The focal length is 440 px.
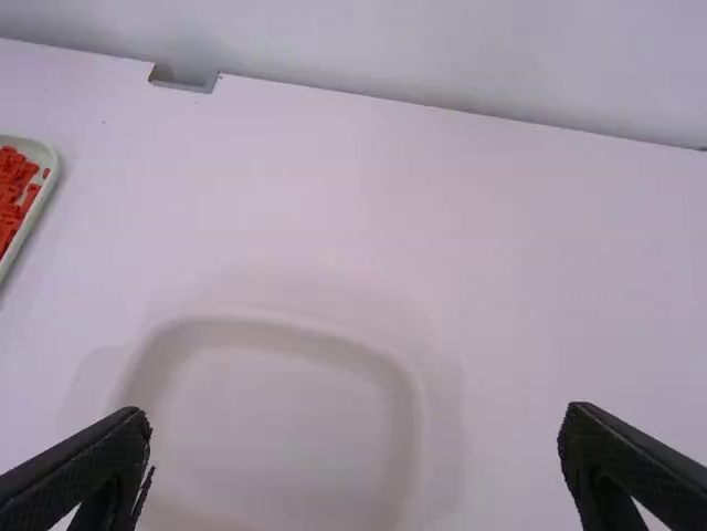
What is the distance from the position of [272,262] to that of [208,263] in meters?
0.05

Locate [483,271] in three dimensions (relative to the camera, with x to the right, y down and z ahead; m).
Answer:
(0.108, 0.001, 0.365)

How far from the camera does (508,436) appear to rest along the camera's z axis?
30.5cm

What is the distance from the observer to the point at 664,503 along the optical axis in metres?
0.06

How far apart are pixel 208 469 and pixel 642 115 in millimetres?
522

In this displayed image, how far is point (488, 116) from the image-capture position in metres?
0.45

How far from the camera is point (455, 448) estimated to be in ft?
0.98

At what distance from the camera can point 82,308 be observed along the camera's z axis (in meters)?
0.32

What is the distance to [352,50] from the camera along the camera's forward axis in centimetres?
42.5

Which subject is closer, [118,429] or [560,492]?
[118,429]

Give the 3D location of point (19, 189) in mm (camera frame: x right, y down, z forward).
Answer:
(-270, -65, 345)

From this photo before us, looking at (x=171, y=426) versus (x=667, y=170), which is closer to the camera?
(x=171, y=426)

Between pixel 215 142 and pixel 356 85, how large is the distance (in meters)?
0.16

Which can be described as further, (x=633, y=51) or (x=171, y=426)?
(x=633, y=51)

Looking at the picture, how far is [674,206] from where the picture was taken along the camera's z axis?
1.383 feet

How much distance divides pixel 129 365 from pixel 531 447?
0.898 ft

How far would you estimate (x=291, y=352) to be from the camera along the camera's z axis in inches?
12.16

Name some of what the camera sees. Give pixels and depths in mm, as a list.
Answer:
- empty white dish [277, 420]: 293 mm
- small grey bracket [185, 77]: 470 mm
